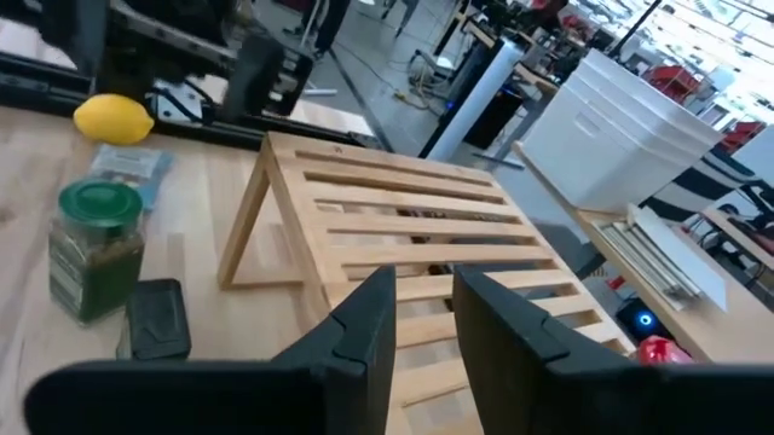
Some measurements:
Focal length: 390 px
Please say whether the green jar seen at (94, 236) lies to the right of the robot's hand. no
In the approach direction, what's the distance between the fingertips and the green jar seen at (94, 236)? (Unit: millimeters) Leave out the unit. 126
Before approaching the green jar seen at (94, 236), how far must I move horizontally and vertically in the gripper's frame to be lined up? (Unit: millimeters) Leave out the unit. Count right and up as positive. [-192, -39]
